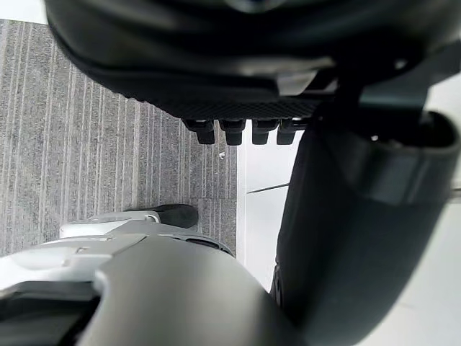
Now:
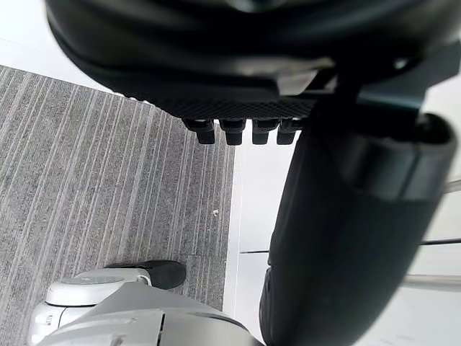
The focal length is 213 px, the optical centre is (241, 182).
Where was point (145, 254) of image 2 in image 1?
[157, 199]
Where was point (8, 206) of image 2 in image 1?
[21, 163]
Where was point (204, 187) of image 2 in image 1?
hidden
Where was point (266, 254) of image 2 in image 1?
[269, 192]
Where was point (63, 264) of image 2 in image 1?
[84, 211]
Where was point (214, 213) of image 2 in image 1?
[220, 156]
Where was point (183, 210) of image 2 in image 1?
[188, 155]
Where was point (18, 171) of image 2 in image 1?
[22, 128]
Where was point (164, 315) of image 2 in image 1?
moved
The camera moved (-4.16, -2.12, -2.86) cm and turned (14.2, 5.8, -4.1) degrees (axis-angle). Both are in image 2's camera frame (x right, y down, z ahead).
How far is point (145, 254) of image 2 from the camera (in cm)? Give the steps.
In image 1: (157, 199)
Lens distortion: small
Corrected for the turn = (157, 199) rotated by (-14.2, -5.8, 4.1) degrees = (123, 249)
Shift in x = 123 − 145 = -22 px
Pixels from centre = 123 − 241 = -118 px
Depth = (focal length × move right − pixels from centre × move ahead) ÷ shift = (213 × (-4.16) − (-118) × (-2.86)) ÷ (-22) = (-886.08 − 337.48) ÷ (-22) = -1223.56 ÷ (-22) = 55.6 cm
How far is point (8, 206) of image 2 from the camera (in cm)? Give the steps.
In image 1: (21, 163)
Lens distortion: too large to triangulate
Depth by eye ≈ 48.3 cm
